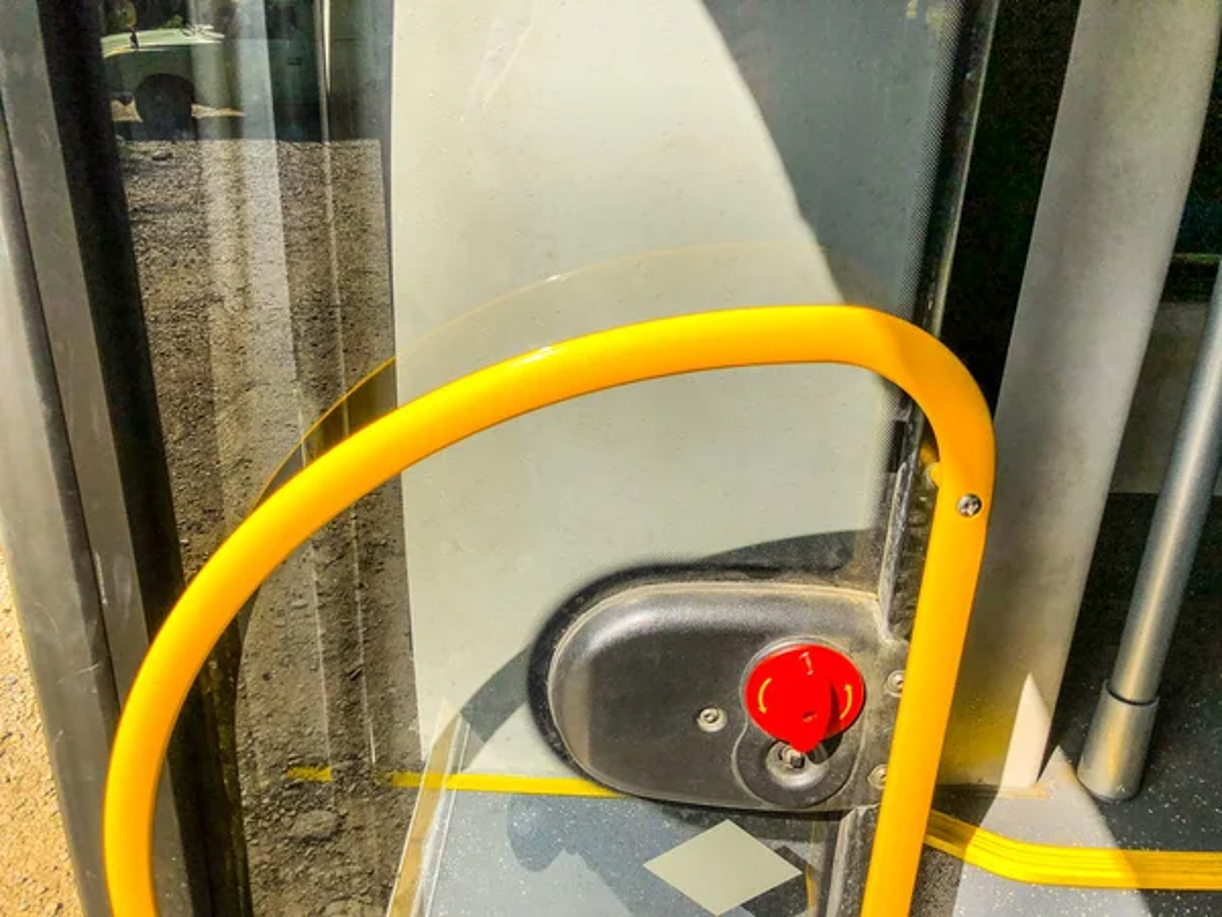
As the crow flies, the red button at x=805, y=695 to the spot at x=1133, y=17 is 263mm.
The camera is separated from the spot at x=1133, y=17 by 606mm.
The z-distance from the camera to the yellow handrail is 520mm.
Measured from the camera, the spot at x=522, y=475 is 616mm away.
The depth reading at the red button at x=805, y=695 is 587mm.
